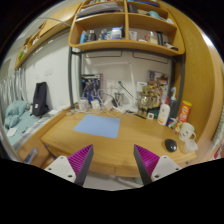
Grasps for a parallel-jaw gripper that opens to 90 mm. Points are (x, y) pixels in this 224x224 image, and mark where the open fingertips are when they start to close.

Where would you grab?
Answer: [[165, 150], [177, 149]]

